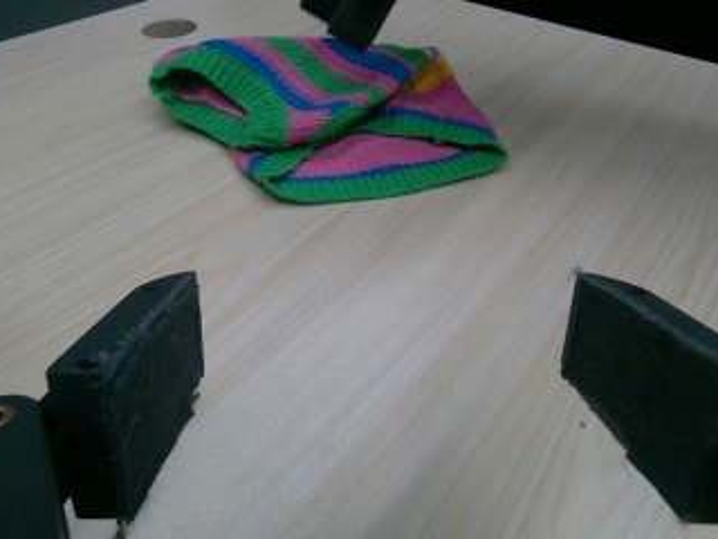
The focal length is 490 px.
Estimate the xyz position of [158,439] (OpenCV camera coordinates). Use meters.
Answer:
(-0.031, 0.026, 0.074)

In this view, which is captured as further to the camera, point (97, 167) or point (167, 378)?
point (97, 167)

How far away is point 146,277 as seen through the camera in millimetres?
227

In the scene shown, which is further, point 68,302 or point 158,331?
point 68,302

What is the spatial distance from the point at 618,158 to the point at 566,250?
0.103m

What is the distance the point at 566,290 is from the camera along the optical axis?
0.755 feet

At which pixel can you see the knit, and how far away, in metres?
(337, 111), 0.289 metres

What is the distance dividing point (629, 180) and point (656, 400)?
10.06 inches

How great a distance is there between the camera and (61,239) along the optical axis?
24.4 cm

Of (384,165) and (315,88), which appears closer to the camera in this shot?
(384,165)

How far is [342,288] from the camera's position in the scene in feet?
0.744

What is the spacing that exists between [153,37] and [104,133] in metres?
0.169

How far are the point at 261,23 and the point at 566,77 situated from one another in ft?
0.911

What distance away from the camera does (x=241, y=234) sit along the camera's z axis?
25.0cm

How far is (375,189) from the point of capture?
0.902 feet

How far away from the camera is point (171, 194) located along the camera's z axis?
0.893ft

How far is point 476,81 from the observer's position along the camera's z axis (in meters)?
0.380

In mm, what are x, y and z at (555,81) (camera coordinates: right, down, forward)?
(152, -146, 383)
